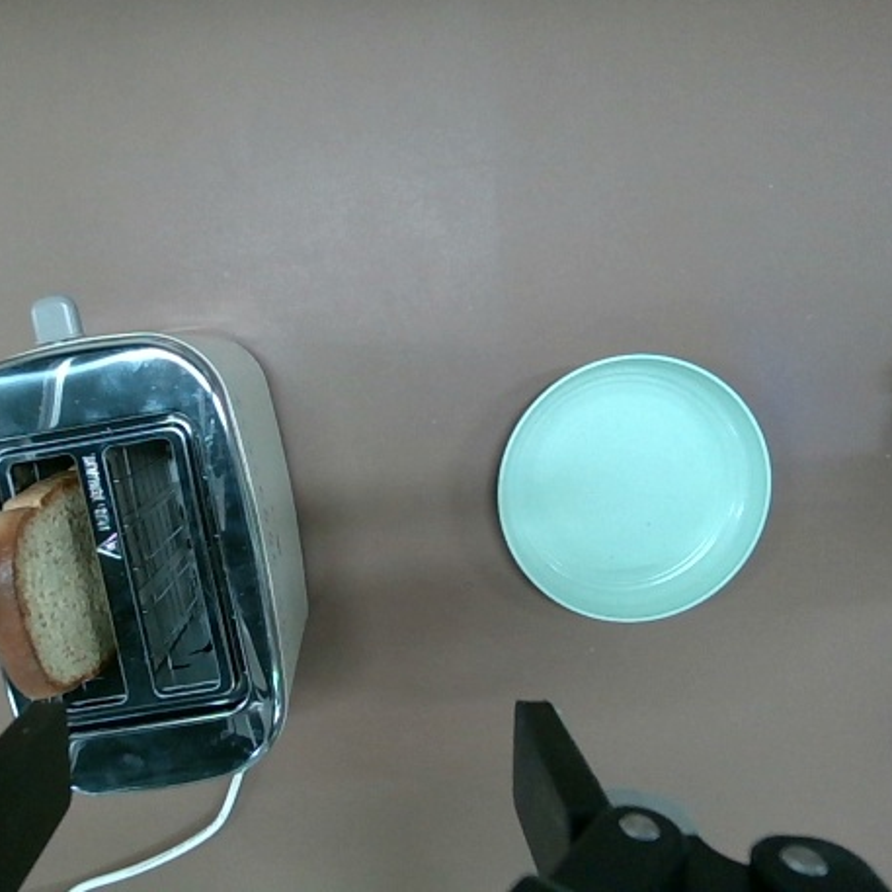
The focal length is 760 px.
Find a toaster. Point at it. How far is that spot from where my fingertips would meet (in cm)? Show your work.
Where the fingertips would meet: at (294, 717), depth: about 16.4 cm
Toaster: at (164, 424), depth: about 39.1 cm
Forward = object depth - fingertip depth = 39.1 - 16.4 = 22.7 cm
Right of the fingertips: about -8.1 cm
Down from the fingertips: about -6.6 cm
Distance = sqrt(forward^2 + right^2 + down^2) = sqrt(22.7^2 + (-8.1)^2 + (-6.6)^2) = 25.0 cm
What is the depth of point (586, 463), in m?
0.56
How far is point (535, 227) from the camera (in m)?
0.55
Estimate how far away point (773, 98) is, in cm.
53.3
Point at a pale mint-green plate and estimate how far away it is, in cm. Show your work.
Pixel: (633, 492)
Opposite edges: (498, 488), (770, 488)
Size in pixels = 770 - 498 = 272 px
Physical size: about 19.8 cm
Depth = focal length * physical size / size in pixels = 760 * 19.8 / 272 = 55.3 cm
